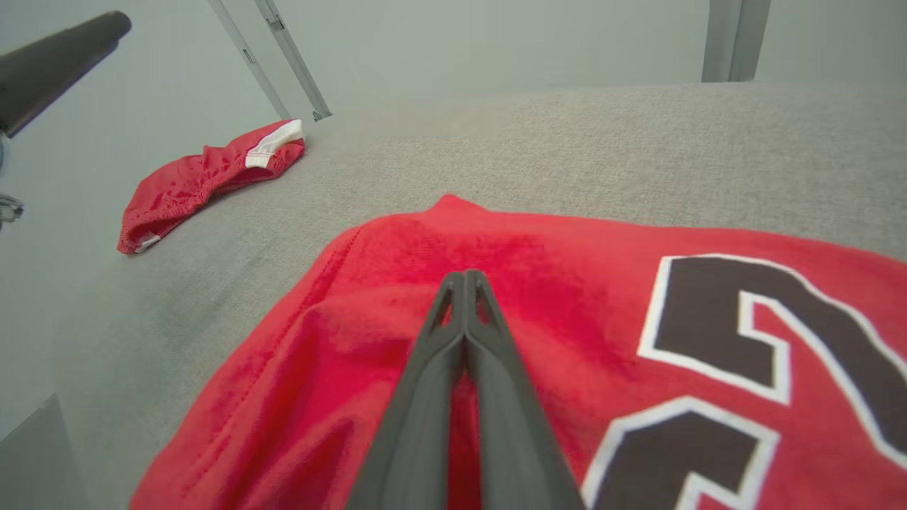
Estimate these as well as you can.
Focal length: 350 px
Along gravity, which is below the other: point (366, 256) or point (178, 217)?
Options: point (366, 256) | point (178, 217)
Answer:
point (178, 217)
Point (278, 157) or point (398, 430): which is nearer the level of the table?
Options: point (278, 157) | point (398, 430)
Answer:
point (278, 157)
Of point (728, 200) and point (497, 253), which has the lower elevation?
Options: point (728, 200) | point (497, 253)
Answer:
point (728, 200)
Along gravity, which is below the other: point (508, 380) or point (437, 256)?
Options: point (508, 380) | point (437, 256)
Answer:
point (437, 256)
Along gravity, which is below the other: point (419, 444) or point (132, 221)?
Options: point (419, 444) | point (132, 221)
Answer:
point (132, 221)
